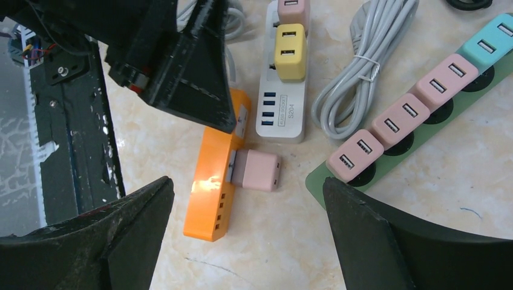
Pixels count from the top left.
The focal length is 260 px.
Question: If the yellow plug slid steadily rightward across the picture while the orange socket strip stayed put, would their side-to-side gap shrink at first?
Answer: no

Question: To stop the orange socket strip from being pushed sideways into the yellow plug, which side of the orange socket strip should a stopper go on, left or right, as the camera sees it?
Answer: right

